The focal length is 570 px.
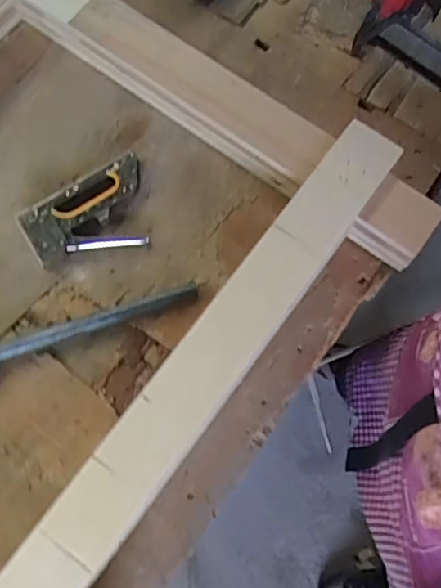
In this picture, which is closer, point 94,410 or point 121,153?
point 94,410

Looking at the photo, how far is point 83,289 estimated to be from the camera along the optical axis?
29.27 inches

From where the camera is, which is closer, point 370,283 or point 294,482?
point 370,283

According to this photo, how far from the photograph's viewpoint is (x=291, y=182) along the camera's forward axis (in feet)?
2.330

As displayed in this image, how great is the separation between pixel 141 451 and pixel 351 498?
806mm

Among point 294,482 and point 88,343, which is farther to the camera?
point 294,482

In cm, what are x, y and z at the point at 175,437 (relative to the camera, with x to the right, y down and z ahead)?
(-4.7, 15.2, 62.8)

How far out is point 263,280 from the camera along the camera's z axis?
640 millimetres

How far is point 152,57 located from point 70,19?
0.143 meters

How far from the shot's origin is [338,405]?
1299 millimetres

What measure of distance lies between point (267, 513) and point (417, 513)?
2.644 ft

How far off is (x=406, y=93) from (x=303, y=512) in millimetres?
896

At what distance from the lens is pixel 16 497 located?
2.231 feet

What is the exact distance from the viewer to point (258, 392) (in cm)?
70.3

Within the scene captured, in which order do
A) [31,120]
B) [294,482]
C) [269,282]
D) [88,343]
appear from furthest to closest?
[294,482], [31,120], [88,343], [269,282]

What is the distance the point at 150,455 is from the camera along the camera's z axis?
2.033ft

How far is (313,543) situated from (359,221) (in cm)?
84.9

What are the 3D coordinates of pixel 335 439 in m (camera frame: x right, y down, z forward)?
(0.261, 0.328, 1.315)

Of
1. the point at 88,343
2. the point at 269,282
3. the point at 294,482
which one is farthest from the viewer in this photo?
the point at 294,482

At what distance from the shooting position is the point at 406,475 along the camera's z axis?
1.782ft

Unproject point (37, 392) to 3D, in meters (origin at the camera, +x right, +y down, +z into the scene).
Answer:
(-0.220, 0.118, 0.713)

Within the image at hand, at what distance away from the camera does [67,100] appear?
2.704 feet

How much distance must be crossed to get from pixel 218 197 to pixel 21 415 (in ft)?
1.198
